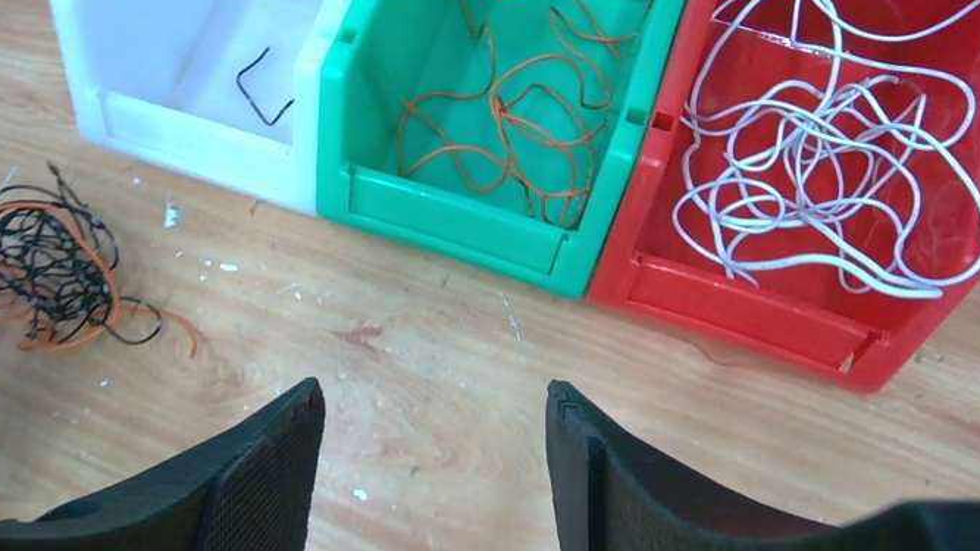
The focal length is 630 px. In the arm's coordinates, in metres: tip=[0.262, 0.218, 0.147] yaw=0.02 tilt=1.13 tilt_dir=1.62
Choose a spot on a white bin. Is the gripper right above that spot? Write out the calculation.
White bin: at (166, 27)
Going straight down, the gripper lands at: (466, 437)
Error right in the picture ~ -0.146 m
Error up in the picture ~ 0.194 m
Picture right, in the arm's axes = (cos(yaw), sin(yaw)) = (cos(0.02), sin(0.02)) = (1.000, 0.020)
Picture up, in the arm's axes = (-sin(yaw), cos(yaw)) = (-0.020, 1.000)
Move = error right * picture right + error up * picture up = -0.146 * (1.000, 0.020) + 0.194 * (-0.020, 1.000) = (-0.150, 0.191) m
New position = tip + move = (0.262, 0.218) + (-0.150, 0.191) = (0.112, 0.409) m
Length of the move = sqrt((-0.150)**2 + 0.191**2) = 0.243 m
Lined up (within 0.02 m)? 0.243 >= 0.02, so no
